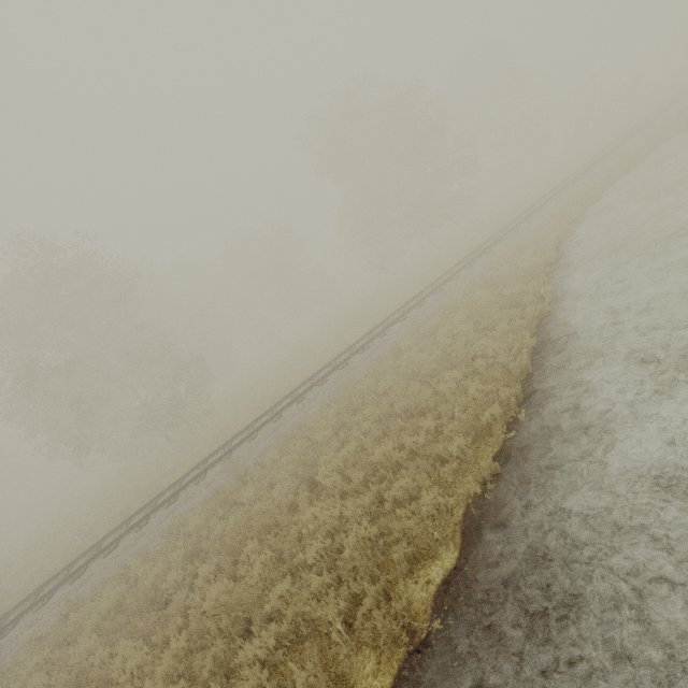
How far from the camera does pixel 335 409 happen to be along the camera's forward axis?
1245 cm

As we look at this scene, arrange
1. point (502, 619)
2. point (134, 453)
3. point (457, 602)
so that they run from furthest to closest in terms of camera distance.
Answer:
point (134, 453) > point (457, 602) > point (502, 619)

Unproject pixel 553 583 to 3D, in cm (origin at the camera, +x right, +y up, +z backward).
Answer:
(247, -283, -407)

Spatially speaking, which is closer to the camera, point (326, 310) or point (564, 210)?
point (564, 210)

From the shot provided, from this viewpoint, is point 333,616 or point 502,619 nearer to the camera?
point 502,619

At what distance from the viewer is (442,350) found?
11648 mm

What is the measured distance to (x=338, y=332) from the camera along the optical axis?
26.5 meters

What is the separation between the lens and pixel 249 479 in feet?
37.9

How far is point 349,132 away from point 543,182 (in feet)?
59.4

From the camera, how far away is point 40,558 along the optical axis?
19.8 m

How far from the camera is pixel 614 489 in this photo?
4.60 metres

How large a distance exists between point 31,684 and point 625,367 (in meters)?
14.8

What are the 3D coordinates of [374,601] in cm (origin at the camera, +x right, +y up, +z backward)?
(43, -362, -484)

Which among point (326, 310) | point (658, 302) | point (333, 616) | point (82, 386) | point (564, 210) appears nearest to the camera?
point (333, 616)

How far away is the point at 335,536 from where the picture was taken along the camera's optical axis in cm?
627

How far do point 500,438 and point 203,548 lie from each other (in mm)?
8056

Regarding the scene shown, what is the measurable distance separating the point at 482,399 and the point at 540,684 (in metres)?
4.41

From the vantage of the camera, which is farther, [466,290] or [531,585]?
[466,290]
